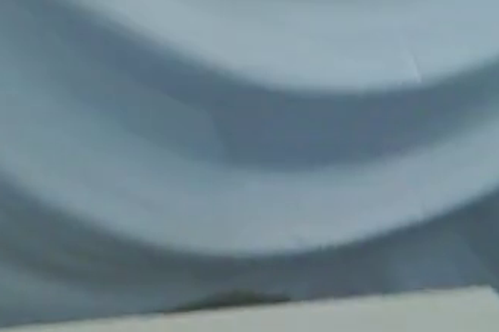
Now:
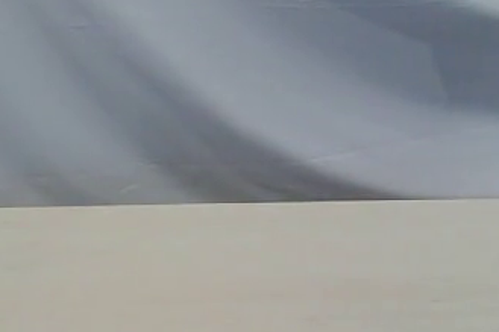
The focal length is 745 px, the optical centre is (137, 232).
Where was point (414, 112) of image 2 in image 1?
[208, 176]
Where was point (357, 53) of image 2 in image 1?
[151, 124]
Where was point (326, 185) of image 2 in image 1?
[134, 248]
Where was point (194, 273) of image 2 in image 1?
out of view
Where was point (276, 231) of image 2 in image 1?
out of view
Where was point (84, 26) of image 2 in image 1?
out of view
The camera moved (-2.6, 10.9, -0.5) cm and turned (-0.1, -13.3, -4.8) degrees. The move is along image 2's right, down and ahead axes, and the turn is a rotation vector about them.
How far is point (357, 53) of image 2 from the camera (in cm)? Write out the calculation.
Match in image 1: (151, 124)
Lens distortion: small
Without the rotation = (151, 124) rotated by (0.1, 13.3, 4.8) degrees = (337, 128)
Disparity in y = 128 − 53 = 75 px
Pixels from centre = 128 − 232 = -104 px
Depth = (focal length × move down − pixels from centre × move ahead) / disparity = (745 × 10.9 − (-104) × (-0.5)) / 75 = (8120.5 − 52) / 75 = 8068.5 / 75 = 107.6 cm
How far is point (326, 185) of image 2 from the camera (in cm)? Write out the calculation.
Match in image 1: (134, 248)
Lens distortion: small
Without the rotation = (134, 248) rotated by (0.1, 13.3, 4.8) degrees = (308, 254)
Disparity in y = 254 − 185 = 69 px
Pixels from centre = 254 − 232 = 22 px
Depth = (focal length × move down − pixels from centre × move ahead) / disparity = (745 × 10.9 − 22 × (-0.5)) / 69 = (8120.5 − (-11)) / 69 = 8131.5 / 69 = 117.8 cm
